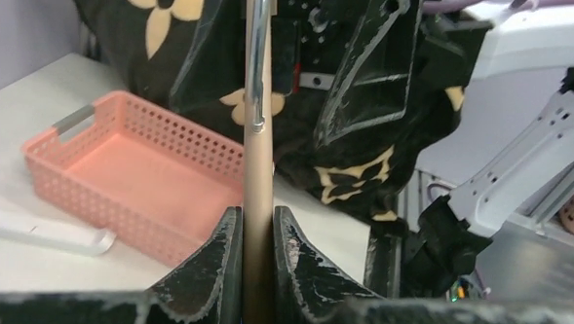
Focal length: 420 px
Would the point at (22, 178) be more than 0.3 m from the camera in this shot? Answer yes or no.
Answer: Yes.
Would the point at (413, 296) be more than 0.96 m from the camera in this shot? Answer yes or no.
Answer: No.
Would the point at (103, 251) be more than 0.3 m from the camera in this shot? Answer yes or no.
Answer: Yes.
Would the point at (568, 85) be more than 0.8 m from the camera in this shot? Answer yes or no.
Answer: No.
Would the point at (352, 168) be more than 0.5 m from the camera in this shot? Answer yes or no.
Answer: Yes.
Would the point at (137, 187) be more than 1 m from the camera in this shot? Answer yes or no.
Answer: No.
